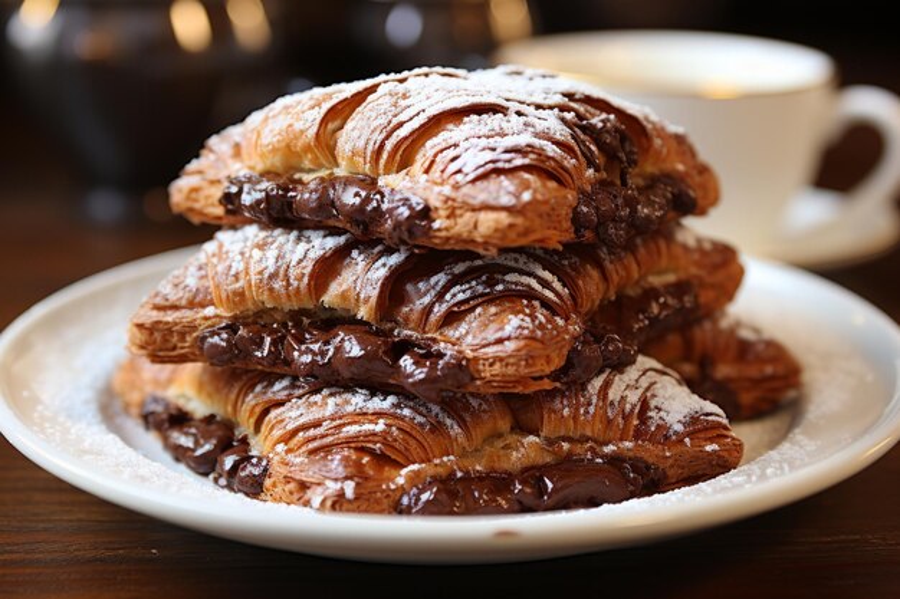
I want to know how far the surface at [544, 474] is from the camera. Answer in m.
0.384m

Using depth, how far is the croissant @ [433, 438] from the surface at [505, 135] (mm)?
62mm

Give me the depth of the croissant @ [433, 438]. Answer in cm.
38.1cm

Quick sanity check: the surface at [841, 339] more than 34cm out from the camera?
yes

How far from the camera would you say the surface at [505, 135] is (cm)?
37.8cm

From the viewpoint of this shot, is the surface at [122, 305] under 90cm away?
yes

